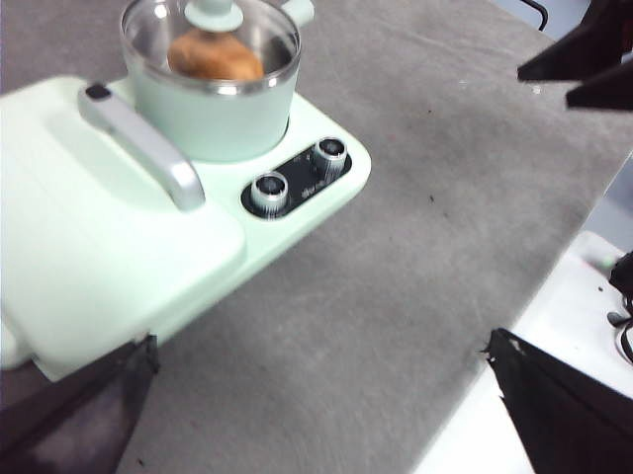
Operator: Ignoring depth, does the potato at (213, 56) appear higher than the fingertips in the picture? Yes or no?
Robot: Yes
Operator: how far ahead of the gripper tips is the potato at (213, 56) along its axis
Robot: Around 32.1 centimetres
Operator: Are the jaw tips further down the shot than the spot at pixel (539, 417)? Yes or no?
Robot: No
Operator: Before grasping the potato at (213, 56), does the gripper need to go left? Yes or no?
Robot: Yes
